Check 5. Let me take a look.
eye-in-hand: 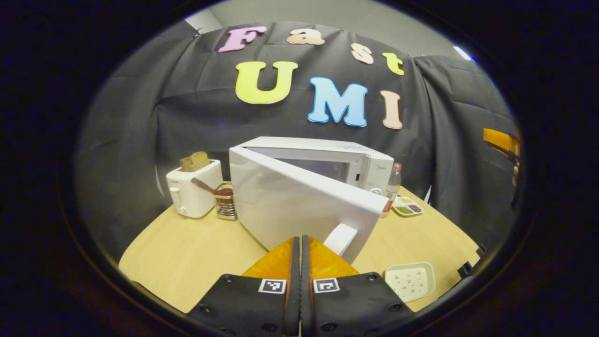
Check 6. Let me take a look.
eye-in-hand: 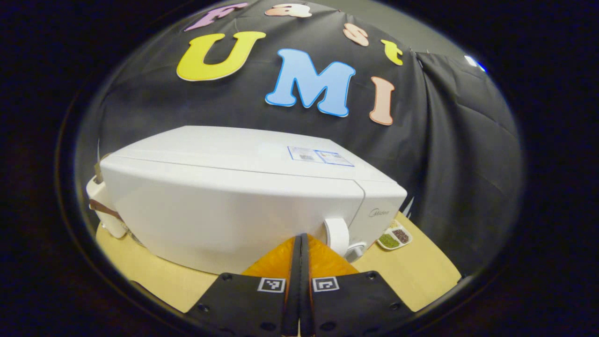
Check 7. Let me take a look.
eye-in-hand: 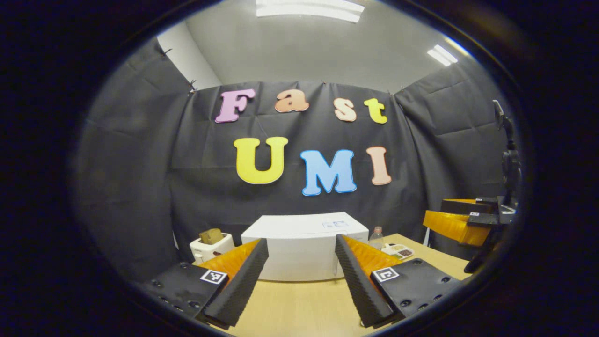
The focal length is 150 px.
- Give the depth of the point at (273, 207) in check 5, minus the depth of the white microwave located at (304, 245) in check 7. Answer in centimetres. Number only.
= -20.6
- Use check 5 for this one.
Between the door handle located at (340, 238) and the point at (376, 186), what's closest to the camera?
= door handle located at (340, 238)
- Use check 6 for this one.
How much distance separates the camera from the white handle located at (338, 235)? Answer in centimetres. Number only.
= 12.6
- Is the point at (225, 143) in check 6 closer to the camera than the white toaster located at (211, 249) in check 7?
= Yes
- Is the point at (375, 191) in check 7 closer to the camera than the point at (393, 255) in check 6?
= No
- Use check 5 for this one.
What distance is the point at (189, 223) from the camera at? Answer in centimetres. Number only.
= 37.9
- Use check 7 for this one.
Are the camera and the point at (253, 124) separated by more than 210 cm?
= No
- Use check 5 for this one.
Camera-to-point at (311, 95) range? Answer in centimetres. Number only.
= 74.7
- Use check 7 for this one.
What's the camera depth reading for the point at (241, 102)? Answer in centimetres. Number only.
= 104.1
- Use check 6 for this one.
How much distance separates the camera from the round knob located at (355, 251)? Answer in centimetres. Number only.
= 17.5
